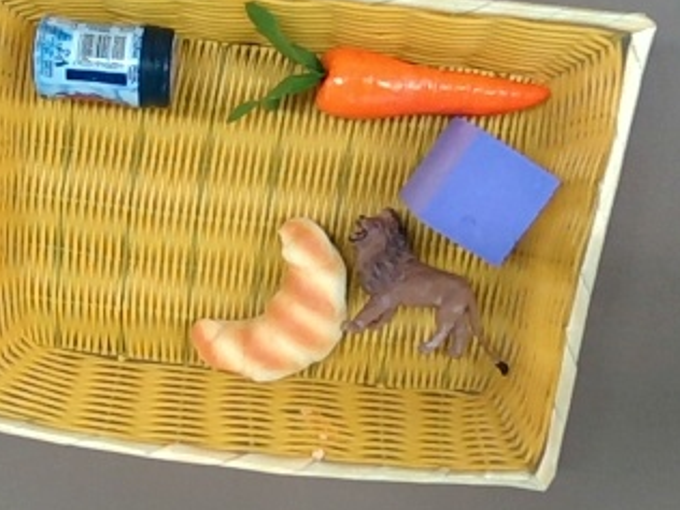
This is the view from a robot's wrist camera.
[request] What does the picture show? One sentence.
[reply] A yellow woven basket holds a toy carrot, a purple block, a lion figurine, a croissant and a small blue container with a dark cap.
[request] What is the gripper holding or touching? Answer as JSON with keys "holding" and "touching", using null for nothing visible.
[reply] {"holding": null, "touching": null}
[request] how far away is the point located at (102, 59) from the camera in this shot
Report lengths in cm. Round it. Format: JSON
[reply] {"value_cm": 46}
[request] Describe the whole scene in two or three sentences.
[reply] A yellow woven basket with a pale rim sits on a plain grey surface, seen from above. A blue labelled container with a dark cap and an orange carrot with green leaves lie along the top, with a purple block below the carrot. A striped croissant and a brown lion figurine lie next to each other lower down.
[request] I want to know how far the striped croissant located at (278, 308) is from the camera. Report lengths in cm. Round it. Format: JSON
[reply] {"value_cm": 53}
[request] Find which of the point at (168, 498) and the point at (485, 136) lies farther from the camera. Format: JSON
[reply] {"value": "point at (168, 498)"}
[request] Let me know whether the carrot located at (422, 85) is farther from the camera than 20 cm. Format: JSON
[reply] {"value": true}
